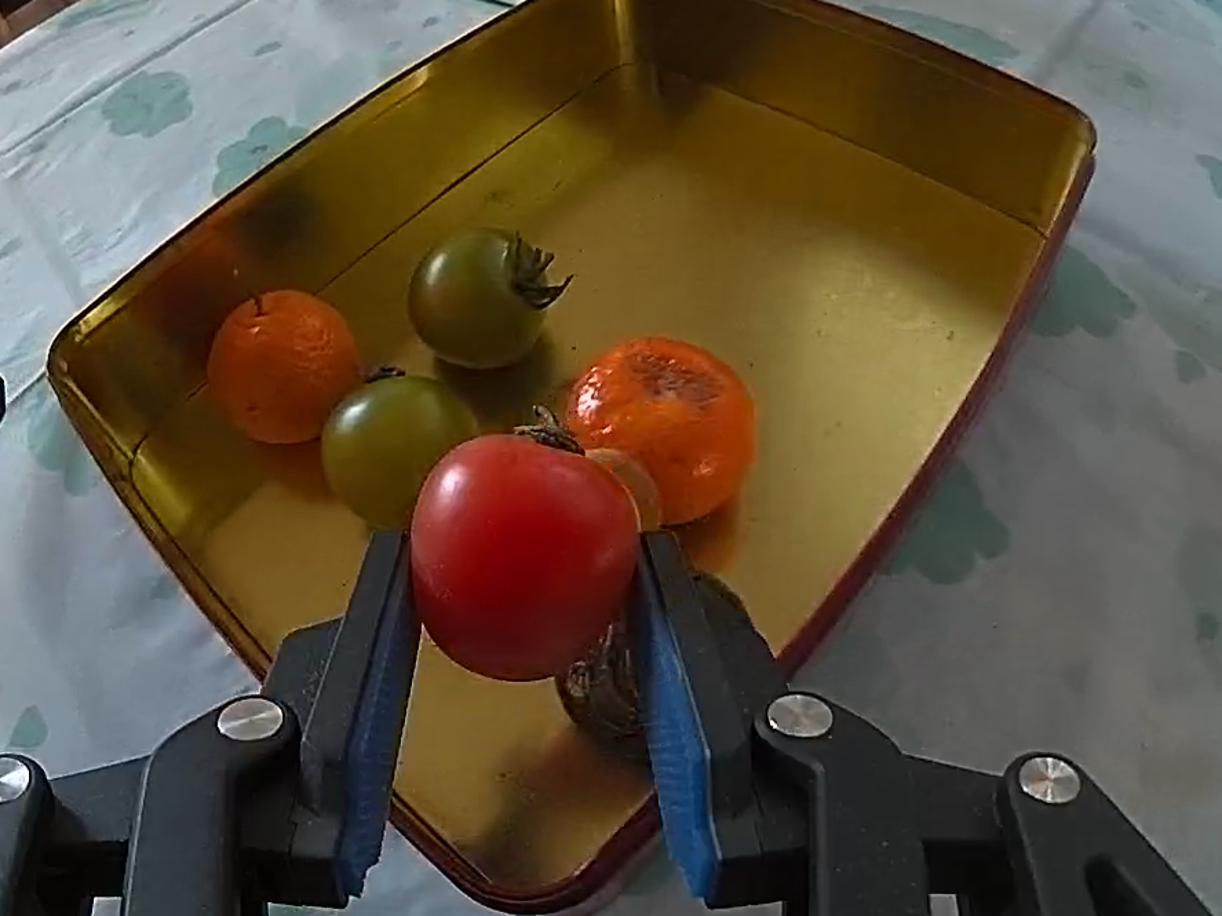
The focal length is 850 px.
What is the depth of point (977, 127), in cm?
22.2
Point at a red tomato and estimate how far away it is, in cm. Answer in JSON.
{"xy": [521, 533], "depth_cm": 10.4}
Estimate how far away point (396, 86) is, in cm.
23.8
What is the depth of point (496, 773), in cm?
15.9
